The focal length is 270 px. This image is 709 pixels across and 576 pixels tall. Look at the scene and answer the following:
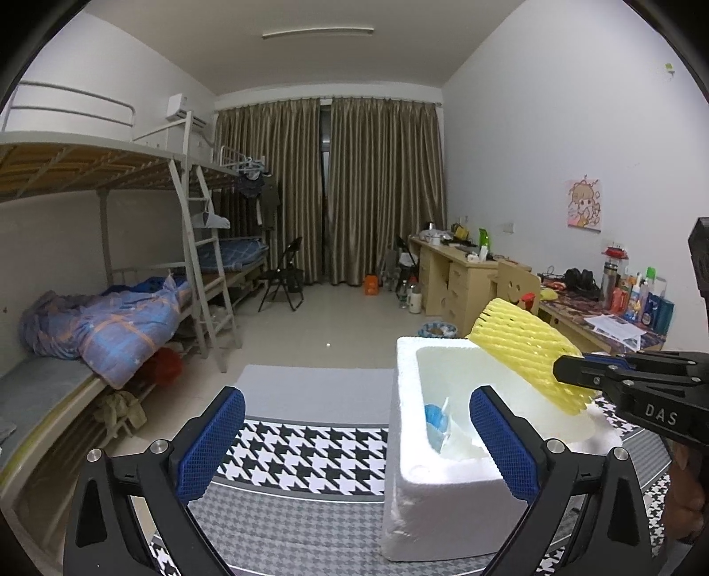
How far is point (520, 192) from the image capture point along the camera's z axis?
5.884 ft

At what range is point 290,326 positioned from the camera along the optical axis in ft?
8.24

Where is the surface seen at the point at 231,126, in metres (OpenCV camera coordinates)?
(-1.845, -2.685, 3.067)

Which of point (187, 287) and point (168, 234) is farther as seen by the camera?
point (168, 234)

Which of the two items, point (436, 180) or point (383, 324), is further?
point (436, 180)

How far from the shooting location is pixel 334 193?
137.16 inches

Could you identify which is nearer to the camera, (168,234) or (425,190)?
(168,234)

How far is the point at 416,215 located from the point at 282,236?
1922mm

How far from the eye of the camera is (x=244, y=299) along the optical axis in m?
3.23

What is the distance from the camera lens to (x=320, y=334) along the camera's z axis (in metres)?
2.39

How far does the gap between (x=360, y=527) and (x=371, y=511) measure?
0.03m

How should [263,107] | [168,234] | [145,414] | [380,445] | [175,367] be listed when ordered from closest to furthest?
[380,445] < [145,414] < [175,367] < [168,234] < [263,107]

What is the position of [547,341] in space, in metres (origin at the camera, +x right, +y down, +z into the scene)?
(0.140, 0.024, 0.164)

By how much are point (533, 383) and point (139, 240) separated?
9.973 ft

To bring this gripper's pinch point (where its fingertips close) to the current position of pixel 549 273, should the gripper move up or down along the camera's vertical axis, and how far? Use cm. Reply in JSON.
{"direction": "up", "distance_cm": 26.0}

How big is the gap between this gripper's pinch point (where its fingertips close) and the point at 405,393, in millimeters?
81

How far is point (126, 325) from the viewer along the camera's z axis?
91.0cm

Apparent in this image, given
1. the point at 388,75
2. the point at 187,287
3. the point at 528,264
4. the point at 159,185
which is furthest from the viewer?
the point at 388,75

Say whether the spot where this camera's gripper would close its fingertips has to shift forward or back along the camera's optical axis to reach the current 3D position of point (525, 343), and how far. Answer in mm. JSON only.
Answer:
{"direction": "forward", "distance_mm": 41}

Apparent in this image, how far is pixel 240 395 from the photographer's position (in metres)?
0.10

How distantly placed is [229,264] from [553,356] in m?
3.12

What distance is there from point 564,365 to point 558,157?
6.400 ft

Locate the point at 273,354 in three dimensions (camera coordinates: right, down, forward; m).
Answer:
(-0.645, 0.356, 2.023)

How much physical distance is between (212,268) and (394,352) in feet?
6.92

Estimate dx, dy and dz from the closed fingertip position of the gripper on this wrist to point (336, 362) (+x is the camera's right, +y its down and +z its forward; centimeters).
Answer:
(-15.0, 35.7, 183.4)

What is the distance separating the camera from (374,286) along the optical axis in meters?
3.44

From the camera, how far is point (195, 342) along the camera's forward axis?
191.1 centimetres
